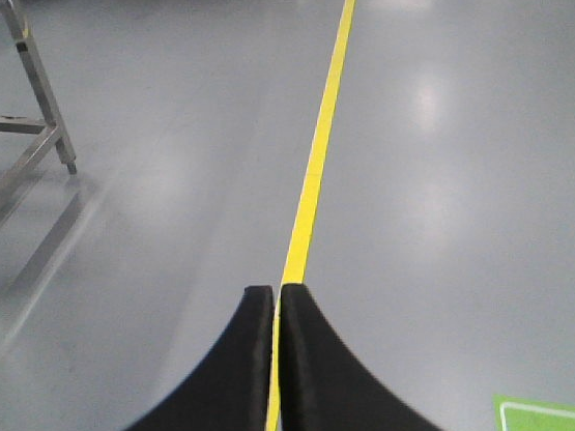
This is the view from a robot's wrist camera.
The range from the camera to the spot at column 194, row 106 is two hundred three centimetres.
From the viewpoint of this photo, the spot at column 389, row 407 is seven centimetres away.
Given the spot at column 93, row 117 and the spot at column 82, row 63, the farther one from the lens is the spot at column 82, row 63.
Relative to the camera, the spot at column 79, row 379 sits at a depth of one hundred nineteen centimetres.
